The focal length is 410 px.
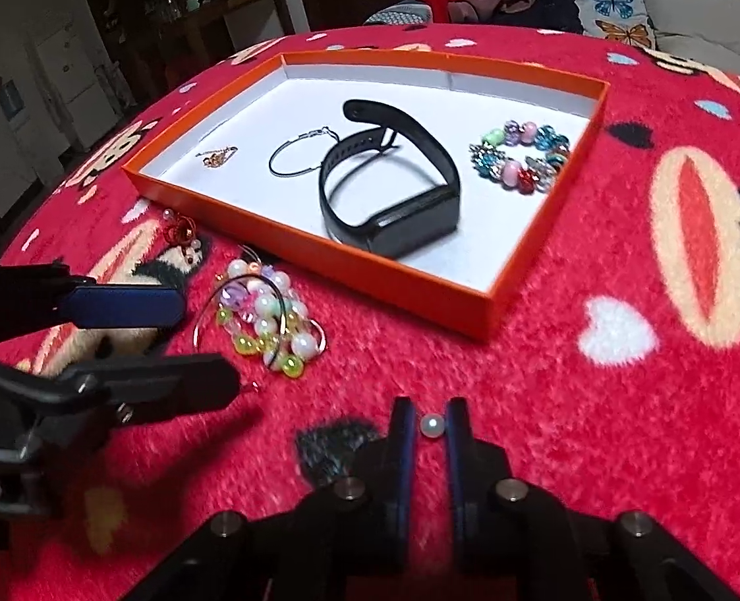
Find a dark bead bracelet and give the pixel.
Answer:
(521, 159)

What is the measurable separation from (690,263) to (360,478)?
15.9cm

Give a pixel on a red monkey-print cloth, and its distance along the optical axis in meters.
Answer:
(729, 288), 0.121 meters

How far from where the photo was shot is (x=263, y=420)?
5.51 inches

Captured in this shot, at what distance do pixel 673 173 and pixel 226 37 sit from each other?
3.324 metres

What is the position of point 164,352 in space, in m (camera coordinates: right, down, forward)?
(-0.098, 0.023, 0.173)

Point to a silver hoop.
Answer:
(267, 321)

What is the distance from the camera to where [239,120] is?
321 millimetres

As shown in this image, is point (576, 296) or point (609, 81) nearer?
point (576, 296)

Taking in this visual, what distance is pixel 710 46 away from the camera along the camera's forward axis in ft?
2.836

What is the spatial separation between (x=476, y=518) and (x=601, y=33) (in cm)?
163.1

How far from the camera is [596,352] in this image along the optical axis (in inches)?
4.90

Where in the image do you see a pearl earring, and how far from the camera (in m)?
[430,426], 0.122 m

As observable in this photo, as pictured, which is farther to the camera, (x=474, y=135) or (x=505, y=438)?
(x=474, y=135)

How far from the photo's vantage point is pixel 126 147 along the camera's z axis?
1.372 ft

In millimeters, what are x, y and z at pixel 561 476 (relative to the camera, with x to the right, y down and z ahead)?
(56, 53, 103)

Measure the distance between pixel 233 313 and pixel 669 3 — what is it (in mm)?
1777

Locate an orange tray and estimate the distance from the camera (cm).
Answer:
(406, 275), 13.3 cm

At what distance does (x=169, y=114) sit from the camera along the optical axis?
17.27 inches

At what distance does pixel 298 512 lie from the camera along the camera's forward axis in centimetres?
7.4

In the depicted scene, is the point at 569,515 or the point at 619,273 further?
the point at 619,273

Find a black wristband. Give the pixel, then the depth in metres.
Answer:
(393, 189), 0.205 metres

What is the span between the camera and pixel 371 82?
0.304 m
